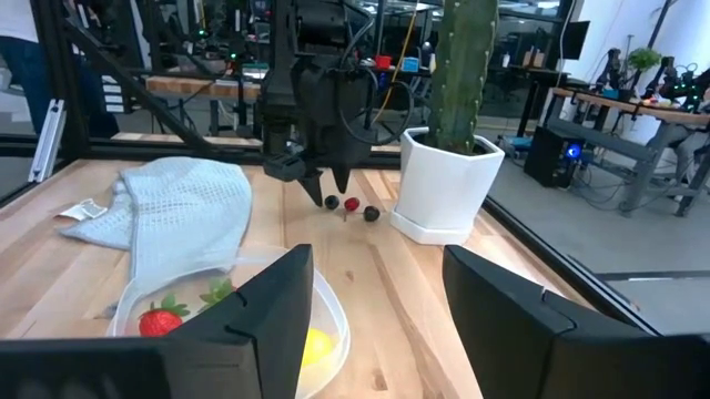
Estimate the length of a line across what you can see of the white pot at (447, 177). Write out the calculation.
True size ≈ 11.0 cm
Edges: (401, 181), (485, 195)
Apparent size = √((485 - 401)² + (195 - 181)²) = 85 px
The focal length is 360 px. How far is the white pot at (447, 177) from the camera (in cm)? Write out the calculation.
Depth = focal length · true size / apparent size = 360 · 11.0 / 85 = 46.6 cm
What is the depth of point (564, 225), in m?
2.46
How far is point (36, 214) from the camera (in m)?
0.46
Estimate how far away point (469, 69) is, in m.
0.42
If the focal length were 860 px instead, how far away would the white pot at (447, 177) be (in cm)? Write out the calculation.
Depth = focal length · true size / apparent size = 860 · 11.0 / 85 = 111.3 cm
